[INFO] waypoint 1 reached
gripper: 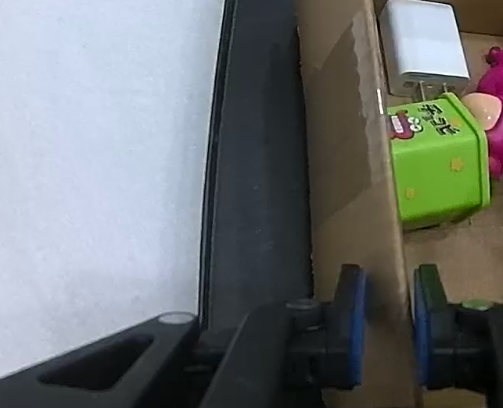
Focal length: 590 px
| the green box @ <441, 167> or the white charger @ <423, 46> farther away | The white charger |
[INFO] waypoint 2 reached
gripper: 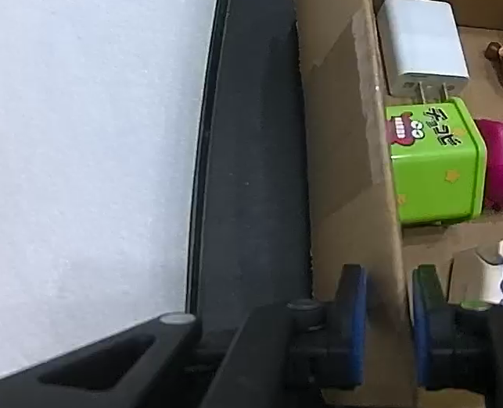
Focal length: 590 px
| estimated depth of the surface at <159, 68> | 27.2 cm |
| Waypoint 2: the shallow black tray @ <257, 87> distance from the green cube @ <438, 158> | 10.1 cm |
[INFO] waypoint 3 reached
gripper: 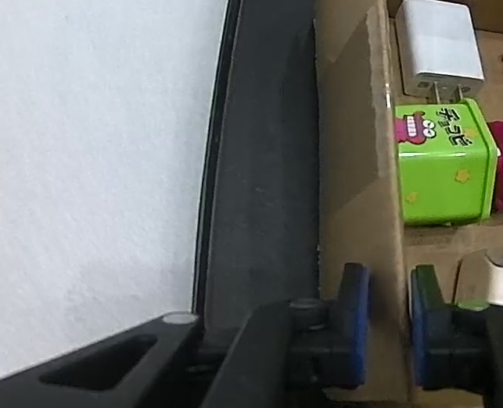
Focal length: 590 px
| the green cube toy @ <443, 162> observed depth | 20.7 cm |
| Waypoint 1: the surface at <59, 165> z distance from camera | 25.6 cm |
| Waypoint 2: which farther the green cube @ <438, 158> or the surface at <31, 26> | The surface at <31, 26> |
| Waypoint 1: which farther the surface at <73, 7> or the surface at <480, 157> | The surface at <73, 7> |
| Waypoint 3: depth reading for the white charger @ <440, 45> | 25.6 cm |
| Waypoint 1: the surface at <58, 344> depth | 23.4 cm |
